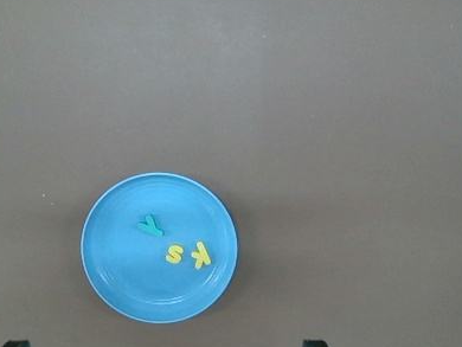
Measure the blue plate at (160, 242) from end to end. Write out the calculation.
True span: about 19.6 cm
Edge pixels: (82, 248), (236, 248)
Span in the image = 236 - 82 = 154 px
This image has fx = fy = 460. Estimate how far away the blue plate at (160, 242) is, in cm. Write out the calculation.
Depth = focal length * true span / span in the image = 460 * 19.6 / 154 = 58.5 cm
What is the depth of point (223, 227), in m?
0.589
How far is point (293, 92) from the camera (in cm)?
58.0
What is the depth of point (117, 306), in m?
0.597
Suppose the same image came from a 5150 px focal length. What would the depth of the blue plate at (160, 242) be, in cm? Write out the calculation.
Depth = focal length * true span / span in the image = 5150 * 19.6 / 154 = 655.5 cm
